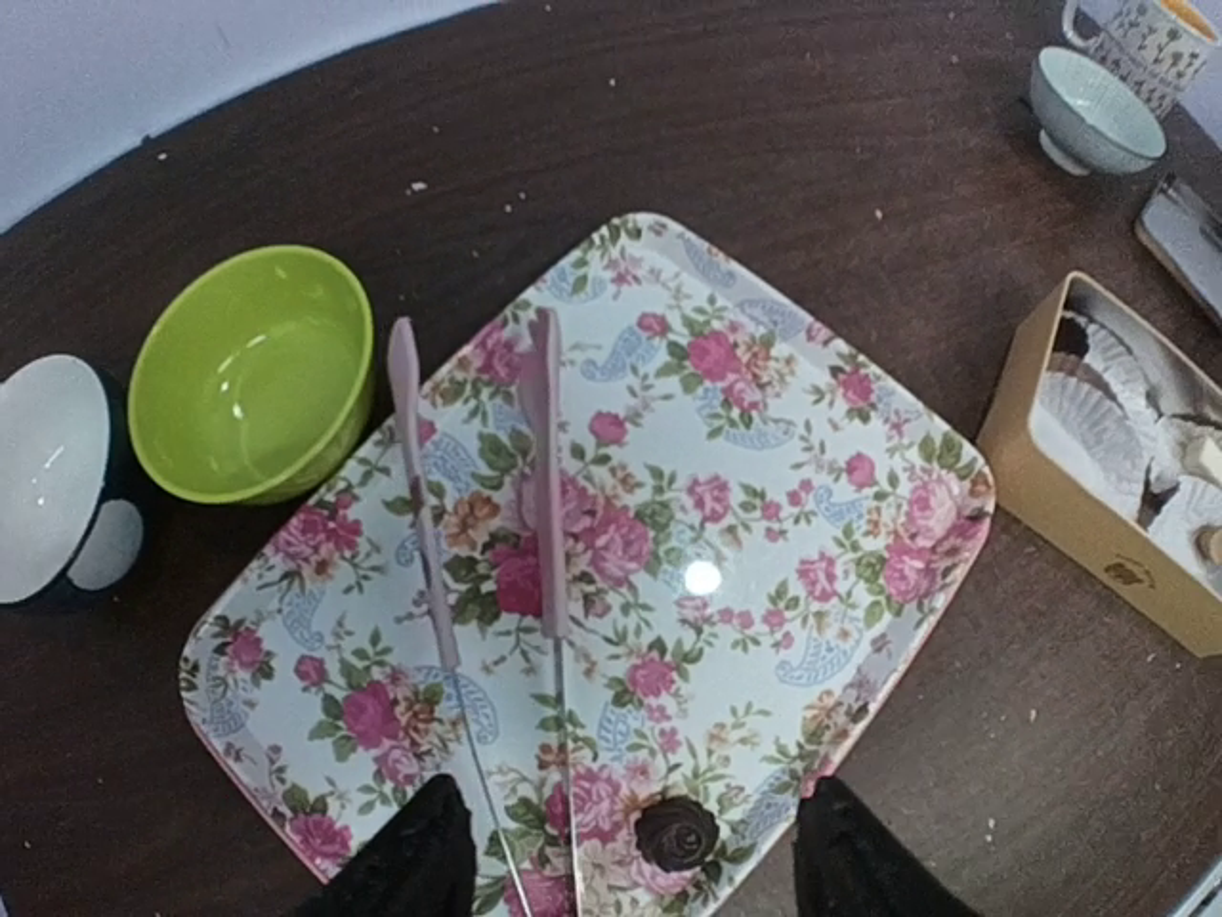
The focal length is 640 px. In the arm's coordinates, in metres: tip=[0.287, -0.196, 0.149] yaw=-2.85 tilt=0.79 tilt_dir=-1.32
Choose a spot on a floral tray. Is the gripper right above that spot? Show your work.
Floral tray: pixel (841, 476)
Spot straight below the gripper: (618, 755)
Offset right in the picture ≈ 0.091 m
Offset up in the picture ≈ 0.109 m
Picture right, in the arm's axes = (cos(yaw), sin(yaw)) = (cos(-2.85), sin(-2.85)) = (-0.958, -0.287)
Picture up, in the arm's axes = (-sin(yaw), cos(yaw)) = (0.287, -0.958)
Move = offset right · picture right + offset up · picture up = 0.091 · (-0.958, -0.287) + 0.109 · (0.287, -0.958) = (-0.056, -0.131) m
Goal = tip + move = (0.287, -0.196) + (-0.056, -0.131) = (0.231, -0.327) m
Distance to move = √((-0.056)² + (-0.131)²) = 0.142 m
Lined up (within 0.02 m)? 0.142 ≥ 0.02, so no
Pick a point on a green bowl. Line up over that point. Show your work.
Green bowl: pixel (251, 371)
Spot straight below the gripper: (618, 755)
Offset right in the picture ≈ -0.171 m
Offset up in the picture ≈ 0.153 m
Picture right, in the arm's axes = (cos(yaw), sin(yaw)) = (cos(-2.85), sin(-2.85)) = (-0.958, -0.287)
Picture up, in the arm's axes = (-sin(yaw), cos(yaw)) = (0.287, -0.958)
Move = offset right · picture right + offset up · picture up = -0.171 · (-0.958, -0.287) + 0.153 · (0.287, -0.958) = (0.208, -0.097) m
Goal = tip + move = (0.287, -0.196) + (0.208, -0.097) = (0.495, -0.293) m
Distance to move = √(0.208² + (-0.097)²) = 0.230 m
Already lined up (within 0.02 m)? 0.230 ≥ 0.02, so no
